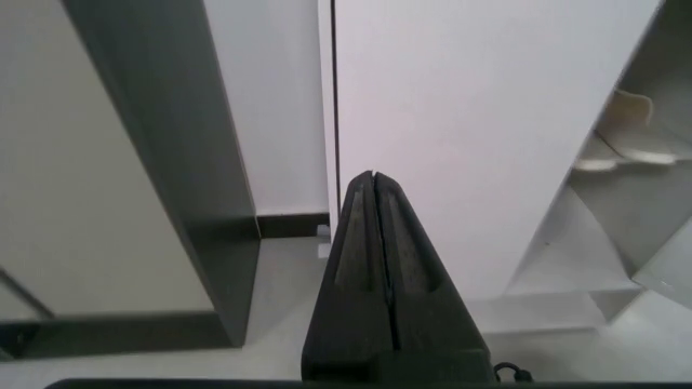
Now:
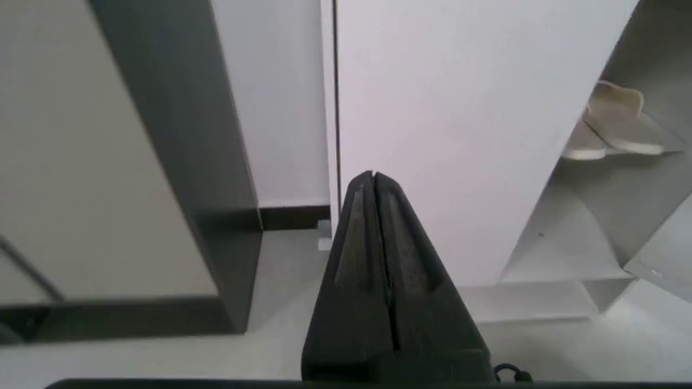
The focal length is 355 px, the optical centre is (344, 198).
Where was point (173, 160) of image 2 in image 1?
[165, 174]
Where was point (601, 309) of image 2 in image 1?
[608, 320]
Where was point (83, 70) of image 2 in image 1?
[67, 82]
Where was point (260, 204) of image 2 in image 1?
[257, 212]
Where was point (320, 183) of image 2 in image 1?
[319, 190]
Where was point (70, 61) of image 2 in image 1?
[53, 71]
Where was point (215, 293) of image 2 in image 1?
[211, 306]
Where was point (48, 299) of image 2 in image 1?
[38, 316]
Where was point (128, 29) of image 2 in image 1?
[115, 38]
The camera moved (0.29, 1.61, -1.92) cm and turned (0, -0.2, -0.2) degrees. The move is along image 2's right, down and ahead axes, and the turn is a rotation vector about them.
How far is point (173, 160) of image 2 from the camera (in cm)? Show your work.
Match in image 1: (165, 174)
Lens distortion: small
Corrected for the turn = (165, 174) rotated by (0, 0.2, 0.2) degrees = (167, 173)
Parallax in y = 173 − 160 = 13 px
Pixels from centre = 173 − 198 = -25 px
Depth = (focal length × move down − pixels from centre × move ahead) / parallax = (355 × 1.61 − (-25) × (-1.92)) / 13 = (571.55 − 48) / 13 = 523.55 / 13 = 40.3 cm
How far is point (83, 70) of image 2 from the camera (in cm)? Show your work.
Match in image 1: (67, 82)
Lens distortion: small
Corrected for the turn = (67, 82) rotated by (0, 0.2, 0.2) degrees = (69, 81)
Parallax in x = 69 − 83 = -14 px
Pixels from centre = 69 − 344 = -275 px
Depth = (focal length × move right − pixels from centre × move ahead) / parallax = (355 × 0.29 − (-275) × (-1.92)) / (-14) = (102.95 − 528) / (-14) = -425.05 / (-14) = 30.4 cm
